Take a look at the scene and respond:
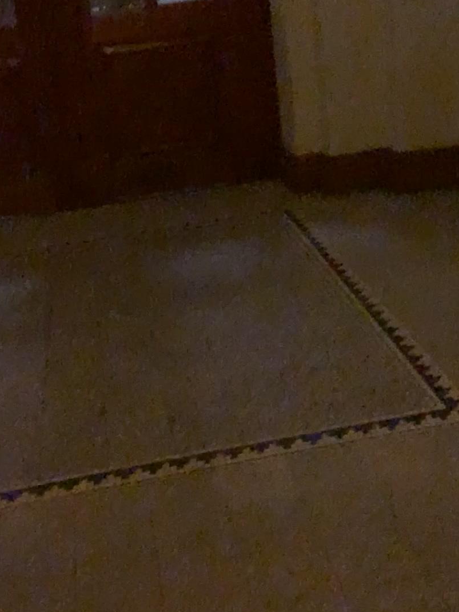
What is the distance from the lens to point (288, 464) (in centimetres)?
259

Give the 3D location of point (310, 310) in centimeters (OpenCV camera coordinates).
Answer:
(31, 2, 357)

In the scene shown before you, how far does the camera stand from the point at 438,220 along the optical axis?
14.6 ft

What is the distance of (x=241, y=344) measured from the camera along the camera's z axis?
335 centimetres

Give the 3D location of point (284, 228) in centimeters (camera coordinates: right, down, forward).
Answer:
(28, -39, 458)

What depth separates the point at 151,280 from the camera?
408cm

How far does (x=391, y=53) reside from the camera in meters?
4.70

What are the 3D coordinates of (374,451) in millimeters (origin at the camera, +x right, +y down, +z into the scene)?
(408, 410, 2588)

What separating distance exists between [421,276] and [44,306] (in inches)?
63.2

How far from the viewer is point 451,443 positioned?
2579mm

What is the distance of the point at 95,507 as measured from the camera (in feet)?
8.21

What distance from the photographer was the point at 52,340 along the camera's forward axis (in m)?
3.58

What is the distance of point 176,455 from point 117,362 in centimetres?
72

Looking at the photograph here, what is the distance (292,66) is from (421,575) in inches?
134

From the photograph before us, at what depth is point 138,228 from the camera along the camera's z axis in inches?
191
